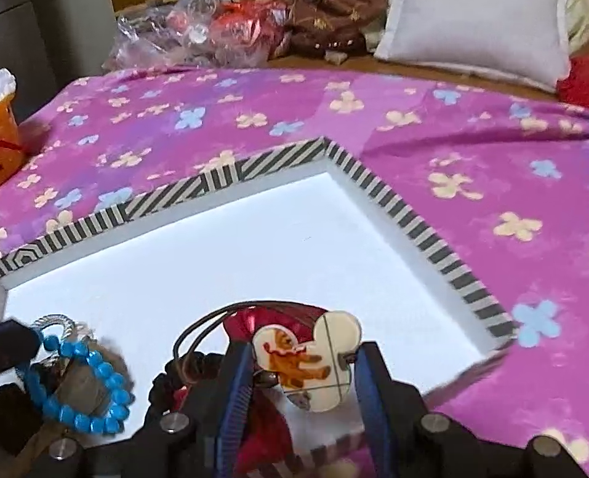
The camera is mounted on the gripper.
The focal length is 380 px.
The point at column 376, row 106 — depth (centimetres)?
43.3
If you measured from the camera, how much farther would the point at column 493, row 21 be than the point at column 301, row 415 (centimetres)?
40.3
Estimate the camera's range to the point at column 527, row 38. Answer in centimetres.
56.1
What's the front-to-back distance from the point at column 47, row 117 to the point at column 296, row 15, relative to the camera (centimetres)?
15.0
For this image, determine the depth of the point at column 332, row 199. Answer in centimetres.
30.7
Between the point at column 527, row 38 and the point at column 301, row 415, how far is it (centimetres)?
76.9
